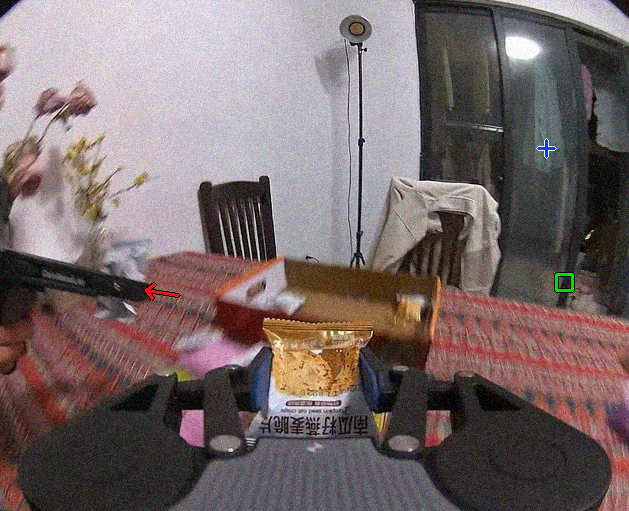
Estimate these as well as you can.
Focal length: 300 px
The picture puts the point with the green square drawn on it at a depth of 150.0cm.
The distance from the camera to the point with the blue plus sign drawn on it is 146.9cm.
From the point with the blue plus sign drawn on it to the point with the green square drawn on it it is 89.9cm.
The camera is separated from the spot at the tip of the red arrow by 30.2cm.
